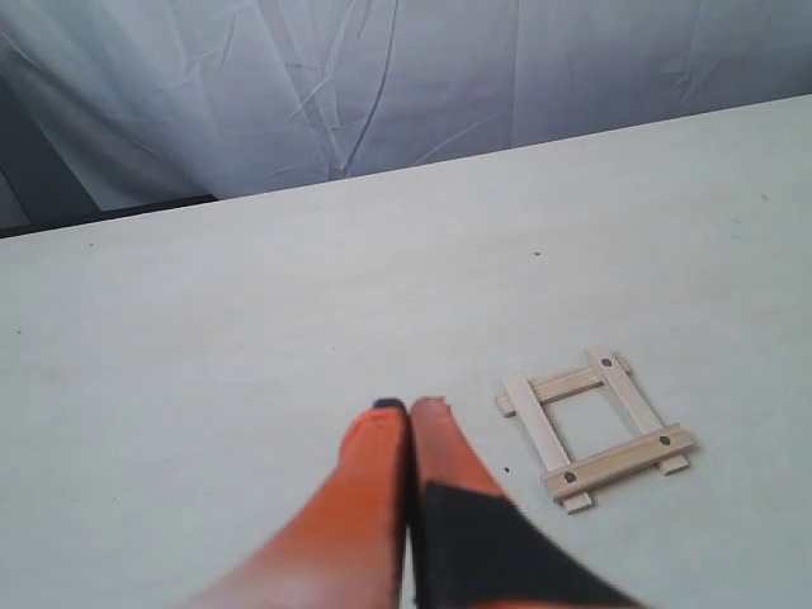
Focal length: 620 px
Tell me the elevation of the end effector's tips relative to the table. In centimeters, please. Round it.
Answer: 30
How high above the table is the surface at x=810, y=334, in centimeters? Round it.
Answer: 0
